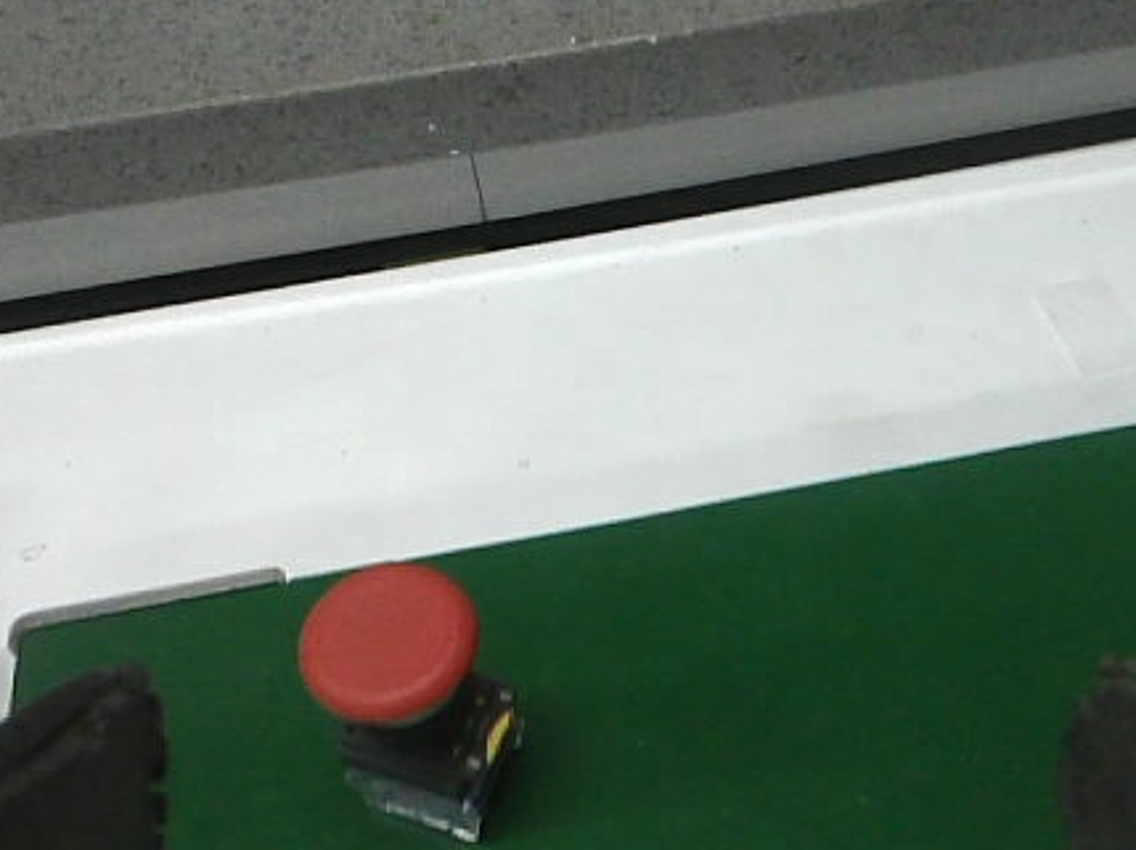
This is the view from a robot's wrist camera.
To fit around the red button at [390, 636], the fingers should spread 3.8 cm.
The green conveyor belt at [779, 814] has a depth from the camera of 32.3 cm.
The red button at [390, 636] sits 28.4 cm from the camera.
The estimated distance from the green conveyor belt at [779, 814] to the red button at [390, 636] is 11.0 cm.
